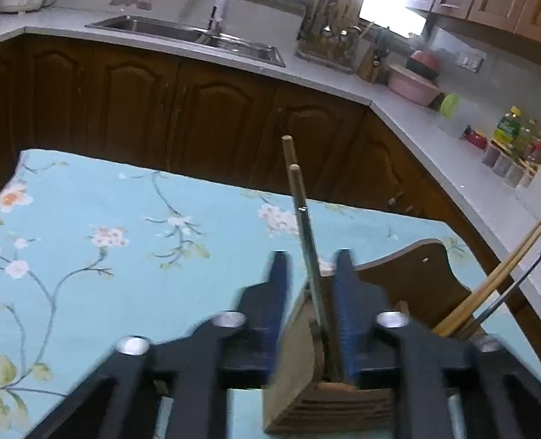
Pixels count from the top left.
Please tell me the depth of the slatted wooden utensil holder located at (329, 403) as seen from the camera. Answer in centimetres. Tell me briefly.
The slatted wooden utensil holder located at (329, 403) lies at roughly 17.8cm from the camera.
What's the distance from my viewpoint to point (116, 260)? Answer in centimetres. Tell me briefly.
Along the camera's viewing axis, point (116, 260) is 32.0cm out.
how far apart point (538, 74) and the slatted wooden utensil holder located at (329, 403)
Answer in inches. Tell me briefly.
Point (538, 74) and the slatted wooden utensil holder located at (329, 403) are 53.8in apart.
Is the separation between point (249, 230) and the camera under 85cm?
yes
